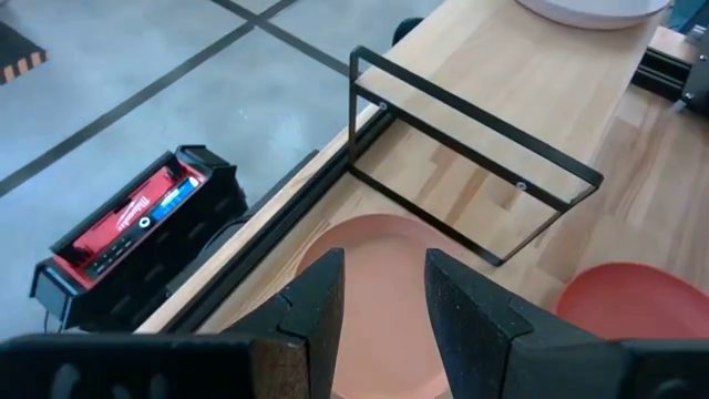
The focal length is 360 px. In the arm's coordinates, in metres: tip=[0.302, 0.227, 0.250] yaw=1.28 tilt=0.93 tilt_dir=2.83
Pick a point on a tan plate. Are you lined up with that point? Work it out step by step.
Tan plate: pixel (377, 261)
Spot straight below the gripper: (363, 378)
Gap right in the image ≈ 0.016 m
Gap up in the image ≈ 0.114 m
Image right, in the arm's axes = (cos(yaw), sin(yaw)) = (cos(1.28), sin(1.28)) = (0.287, 0.958)
Image up, in the arm's axes = (-sin(yaw), cos(yaw)) = (-0.958, 0.287)
Move = gap right · image right + gap up · image up = 0.016 · (0.287, 0.958) + 0.114 · (-0.958, 0.287) = (-0.105, 0.048) m
New position = tip + move = (0.302, 0.227) + (-0.105, 0.048) = (0.197, 0.275) m
Length of the move = √((-0.105)² + 0.048²) = 0.115 m
Lined up (within 0.02 m)? 0.115 ≥ 0.02, so no
